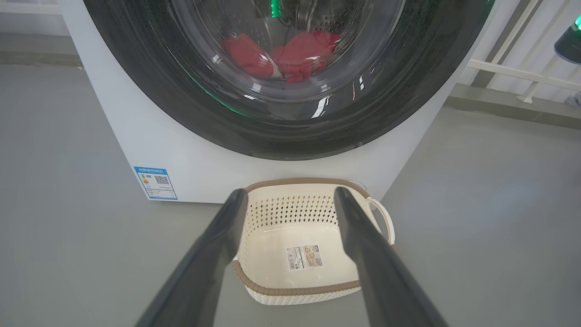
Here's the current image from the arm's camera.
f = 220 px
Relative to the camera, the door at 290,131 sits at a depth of 35.3 cm.
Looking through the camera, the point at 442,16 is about 24.6 cm away.
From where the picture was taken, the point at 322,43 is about 38.6 cm away.
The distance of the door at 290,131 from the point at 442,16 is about 23.8 cm.
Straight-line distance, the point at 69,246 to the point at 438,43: 76.4 cm.
